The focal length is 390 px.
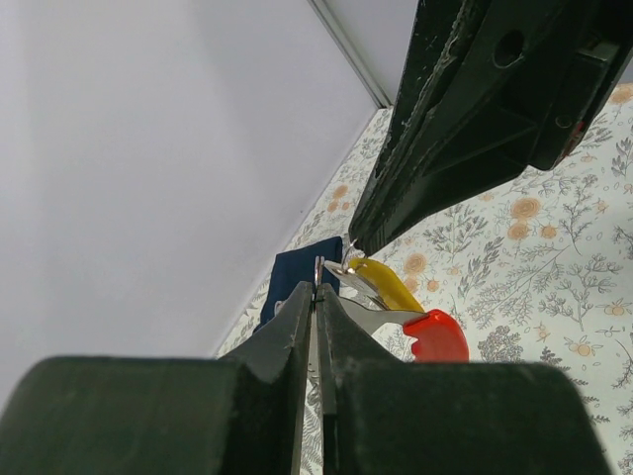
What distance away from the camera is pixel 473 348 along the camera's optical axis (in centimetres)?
49.2

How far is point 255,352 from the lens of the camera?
81 mm

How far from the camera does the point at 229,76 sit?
748 millimetres

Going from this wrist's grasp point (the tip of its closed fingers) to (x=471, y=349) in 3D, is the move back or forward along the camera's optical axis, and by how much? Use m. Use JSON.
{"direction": "forward", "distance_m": 0.344}

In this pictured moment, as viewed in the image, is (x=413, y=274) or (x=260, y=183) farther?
(x=260, y=183)

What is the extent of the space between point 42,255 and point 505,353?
0.701m

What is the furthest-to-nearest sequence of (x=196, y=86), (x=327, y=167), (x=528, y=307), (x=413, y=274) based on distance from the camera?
1. (x=327, y=167)
2. (x=196, y=86)
3. (x=413, y=274)
4. (x=528, y=307)

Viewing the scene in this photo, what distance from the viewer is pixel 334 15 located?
2.763 ft

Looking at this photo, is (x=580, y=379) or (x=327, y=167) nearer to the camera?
(x=580, y=379)

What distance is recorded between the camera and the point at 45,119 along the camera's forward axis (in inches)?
23.04

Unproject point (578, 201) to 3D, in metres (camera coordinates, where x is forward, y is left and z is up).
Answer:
(0.516, -0.352, 0.056)

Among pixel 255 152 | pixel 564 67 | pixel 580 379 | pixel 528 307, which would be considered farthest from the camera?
pixel 255 152

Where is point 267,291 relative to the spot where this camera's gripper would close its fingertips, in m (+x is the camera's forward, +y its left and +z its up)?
(0.679, 0.107, -0.086)

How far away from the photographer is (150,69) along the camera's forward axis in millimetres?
661

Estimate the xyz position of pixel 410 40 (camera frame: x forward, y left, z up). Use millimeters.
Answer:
(127, -31, 67)

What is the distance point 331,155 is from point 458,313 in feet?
1.760

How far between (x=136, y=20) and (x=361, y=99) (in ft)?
1.728

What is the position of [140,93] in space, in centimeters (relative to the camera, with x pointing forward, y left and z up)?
(65.8, 30.7, 25.8)

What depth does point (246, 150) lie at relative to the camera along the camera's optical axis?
0.800m

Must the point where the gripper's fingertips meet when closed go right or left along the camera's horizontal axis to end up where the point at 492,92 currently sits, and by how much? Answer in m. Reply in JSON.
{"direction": "right", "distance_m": 0.056}

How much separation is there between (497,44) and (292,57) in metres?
0.799

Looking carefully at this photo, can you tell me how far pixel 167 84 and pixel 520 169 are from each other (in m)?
0.681

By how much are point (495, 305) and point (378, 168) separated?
0.440m

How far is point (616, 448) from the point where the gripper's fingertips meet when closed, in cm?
39.6

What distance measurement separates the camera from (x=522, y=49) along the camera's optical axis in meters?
0.107

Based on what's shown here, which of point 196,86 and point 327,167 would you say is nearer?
point 196,86

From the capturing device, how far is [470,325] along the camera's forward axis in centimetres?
51.2
